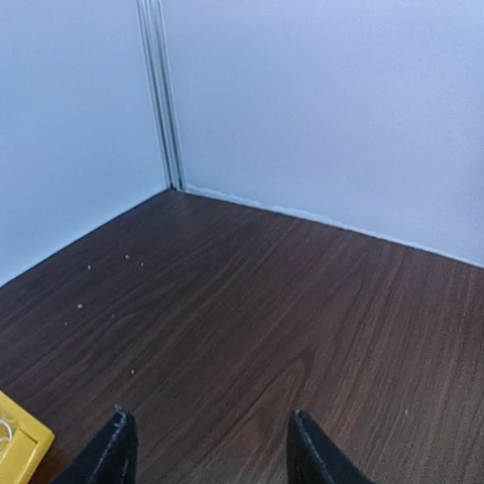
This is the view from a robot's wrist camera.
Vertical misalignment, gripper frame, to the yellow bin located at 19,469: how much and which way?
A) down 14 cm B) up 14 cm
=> A
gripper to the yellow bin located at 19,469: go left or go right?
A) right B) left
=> B
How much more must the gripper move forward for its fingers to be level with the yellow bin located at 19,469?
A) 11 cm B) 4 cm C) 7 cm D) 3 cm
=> B
